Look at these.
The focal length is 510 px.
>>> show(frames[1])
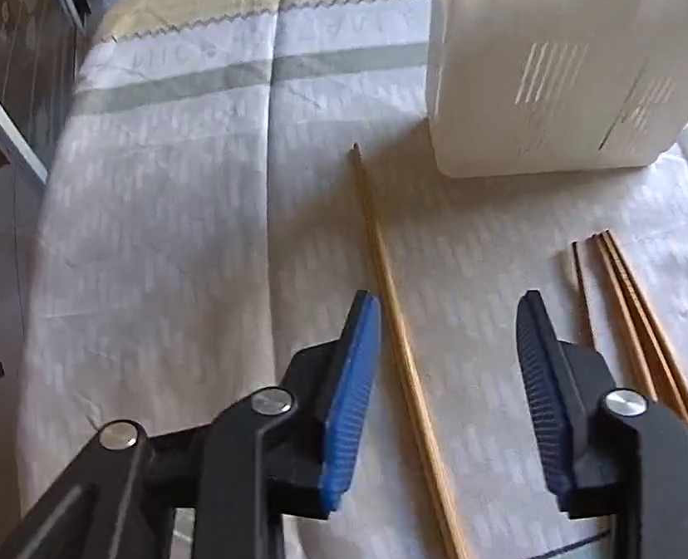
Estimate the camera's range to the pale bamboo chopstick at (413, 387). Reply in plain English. I'd estimate 21.2 cm.
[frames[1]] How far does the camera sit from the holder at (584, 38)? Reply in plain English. 15.9 cm, roughly.
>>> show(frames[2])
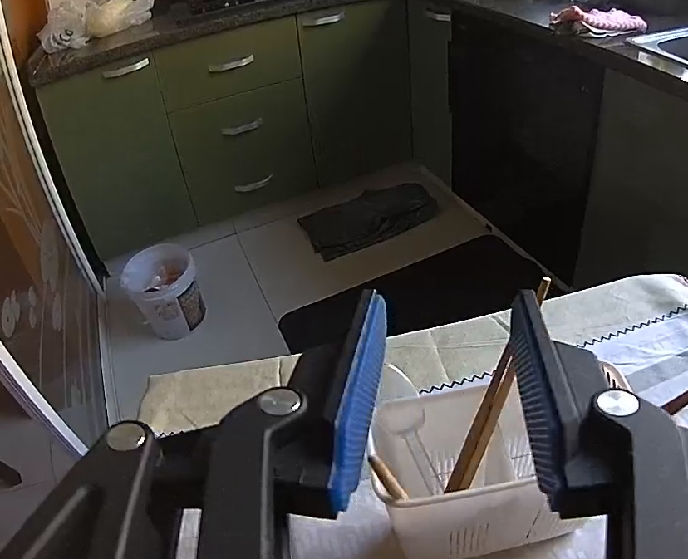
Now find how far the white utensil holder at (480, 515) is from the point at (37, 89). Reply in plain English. My estimate is 157.1 cm.
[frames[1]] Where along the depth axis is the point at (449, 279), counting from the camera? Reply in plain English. Roughly 23.2 cm from the viewpoint.
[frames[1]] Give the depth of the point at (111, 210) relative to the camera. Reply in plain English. Around 26.1 cm.
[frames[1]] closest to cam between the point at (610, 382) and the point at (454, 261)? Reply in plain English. Going with the point at (610, 382).
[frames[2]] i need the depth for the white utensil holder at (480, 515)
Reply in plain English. 25.3 cm.
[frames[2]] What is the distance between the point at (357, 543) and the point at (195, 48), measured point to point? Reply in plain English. Approximately 143.7 cm.
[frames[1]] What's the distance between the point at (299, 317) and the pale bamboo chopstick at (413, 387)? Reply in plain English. My estimate is 5.9 cm.
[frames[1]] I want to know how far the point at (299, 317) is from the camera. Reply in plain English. Approximately 23.1 cm.
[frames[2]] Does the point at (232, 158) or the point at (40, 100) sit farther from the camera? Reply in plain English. I think the point at (232, 158).
